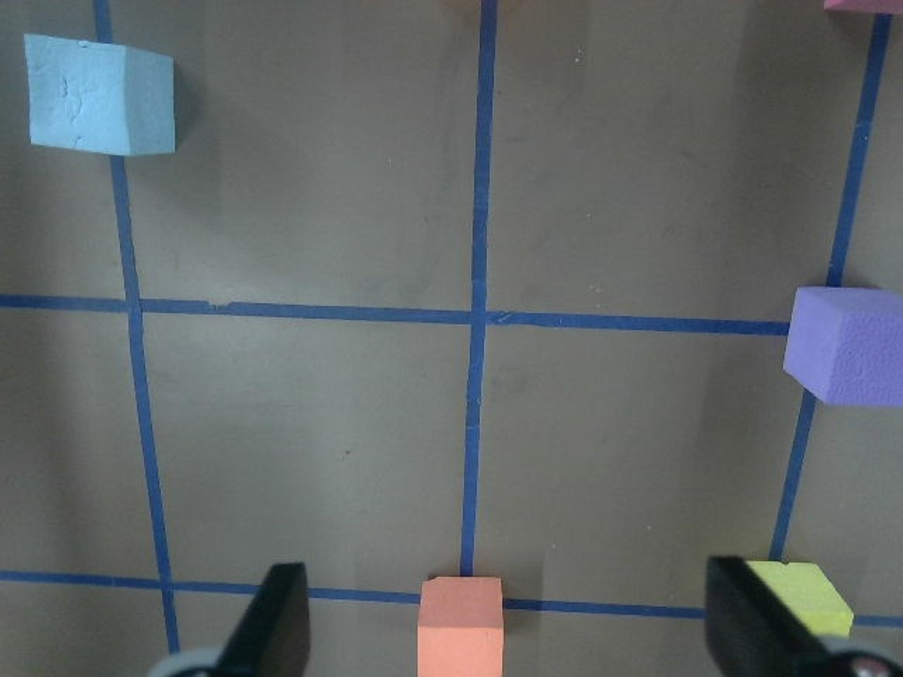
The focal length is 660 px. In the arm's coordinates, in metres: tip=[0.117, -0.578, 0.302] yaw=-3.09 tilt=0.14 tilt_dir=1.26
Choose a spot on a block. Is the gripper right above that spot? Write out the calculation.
Block: at (99, 98)
Spot straight below the gripper: (492, 318)
Error right in the image ≈ -0.222 m
Error up in the image ≈ 0.145 m
Image right, in the arm's axes = (cos(yaw), sin(yaw)) = (cos(-3.09), sin(-3.09)) = (-0.999, -0.052)
Image up, in the arm's axes = (-sin(yaw), cos(yaw)) = (0.052, -0.999)
Move = error right · image right + error up · image up = -0.222 · (-0.999, -0.052) + 0.145 · (0.052, -0.999) = (0.229, -0.133) m
Goal = tip + move = (0.117, -0.578) + (0.229, -0.133) = (0.346, -0.711) m
Length of the move = √(0.229² + (-0.133)²) = 0.265 m
Lined up (within 0.02 m)? 0.265 ≥ 0.02, so no
